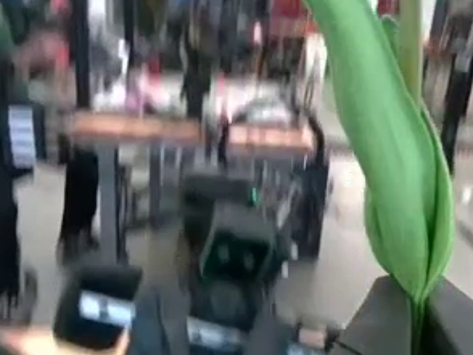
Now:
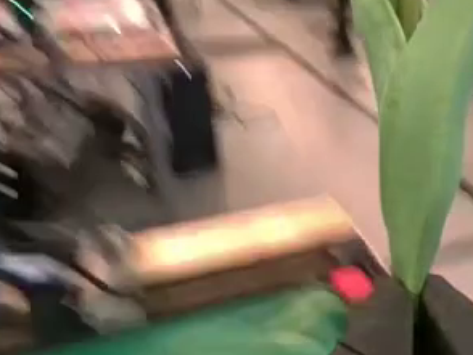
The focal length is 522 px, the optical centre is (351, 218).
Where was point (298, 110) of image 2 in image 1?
hidden
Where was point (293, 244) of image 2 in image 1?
out of view
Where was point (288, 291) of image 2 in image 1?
out of view
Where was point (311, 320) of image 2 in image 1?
out of view
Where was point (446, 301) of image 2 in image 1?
on the gripper
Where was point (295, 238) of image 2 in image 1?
out of view
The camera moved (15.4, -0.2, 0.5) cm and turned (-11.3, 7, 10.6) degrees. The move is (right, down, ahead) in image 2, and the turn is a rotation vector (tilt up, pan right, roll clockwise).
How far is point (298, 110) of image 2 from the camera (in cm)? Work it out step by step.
In image 1: hidden, so can't triangulate
Depth ≈ 348.1 cm
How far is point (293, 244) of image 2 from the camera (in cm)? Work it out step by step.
In image 1: out of view, so can't triangulate
Depth ≈ 75.0 cm
